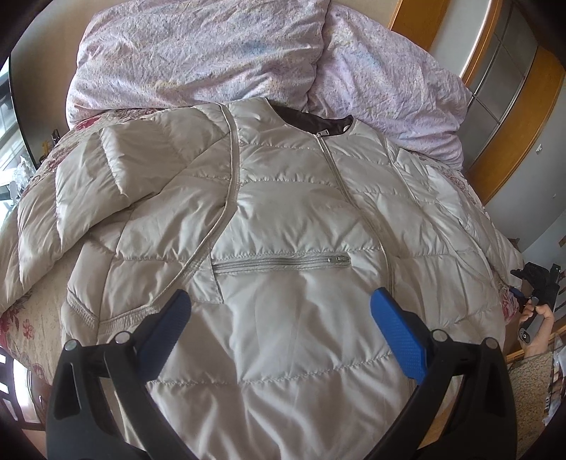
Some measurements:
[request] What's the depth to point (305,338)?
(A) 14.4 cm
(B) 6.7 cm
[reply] (A) 14.4 cm
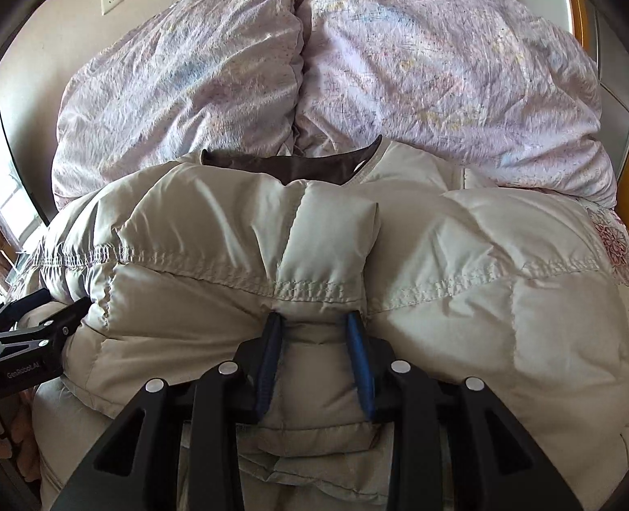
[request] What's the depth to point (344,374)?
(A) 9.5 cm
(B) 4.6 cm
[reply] (A) 9.5 cm
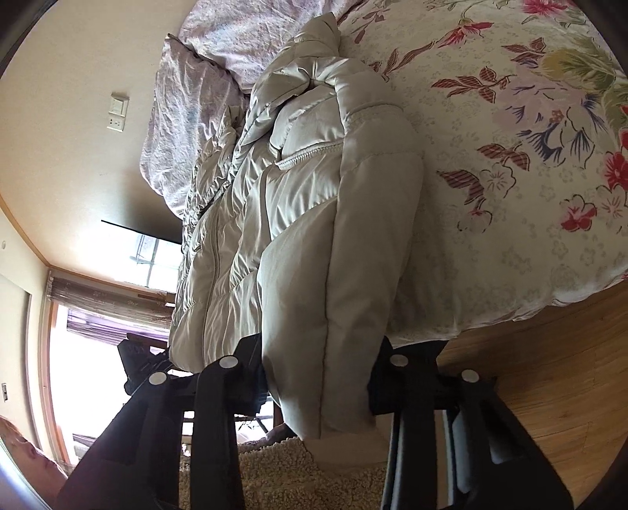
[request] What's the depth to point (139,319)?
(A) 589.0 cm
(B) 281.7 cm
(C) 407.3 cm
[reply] (B) 281.7 cm
